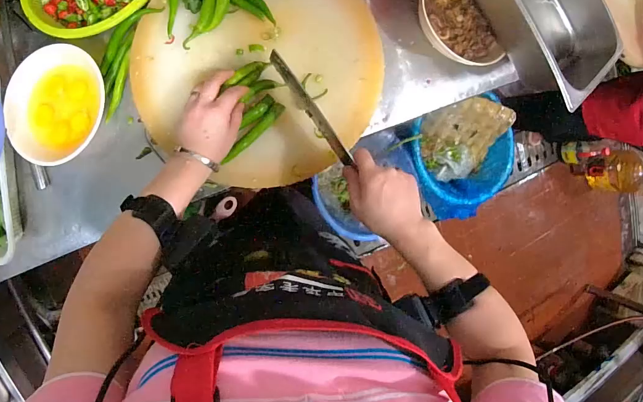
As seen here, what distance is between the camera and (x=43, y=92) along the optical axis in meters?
0.434

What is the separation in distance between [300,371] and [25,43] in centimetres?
63.4

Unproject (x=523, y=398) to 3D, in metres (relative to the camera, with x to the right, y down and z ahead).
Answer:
(0.187, 0.177, 0.272)

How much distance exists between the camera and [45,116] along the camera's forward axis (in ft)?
1.452

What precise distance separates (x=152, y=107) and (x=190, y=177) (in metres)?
0.150

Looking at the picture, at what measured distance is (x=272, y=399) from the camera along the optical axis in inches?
8.37

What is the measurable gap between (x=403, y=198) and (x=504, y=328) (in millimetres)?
190

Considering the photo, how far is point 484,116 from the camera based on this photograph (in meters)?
1.077

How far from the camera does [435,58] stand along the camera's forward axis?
0.577 m

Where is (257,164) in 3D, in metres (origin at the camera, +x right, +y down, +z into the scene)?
(-0.088, -0.050, 0.520)

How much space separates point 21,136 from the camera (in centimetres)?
41.6

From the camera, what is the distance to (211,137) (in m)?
0.429

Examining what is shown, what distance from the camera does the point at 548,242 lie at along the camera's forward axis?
1619mm

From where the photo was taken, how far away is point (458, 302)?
0.393 metres

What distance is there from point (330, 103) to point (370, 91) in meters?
0.064

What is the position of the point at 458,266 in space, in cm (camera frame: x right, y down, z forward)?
(15.5, 7.3, 40.2)
